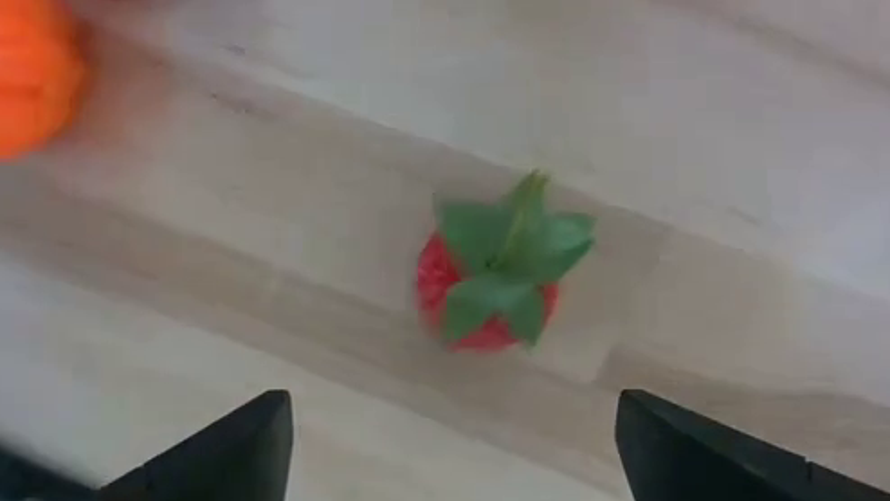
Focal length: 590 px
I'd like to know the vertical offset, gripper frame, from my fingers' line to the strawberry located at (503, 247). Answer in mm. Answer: Up 27 mm.
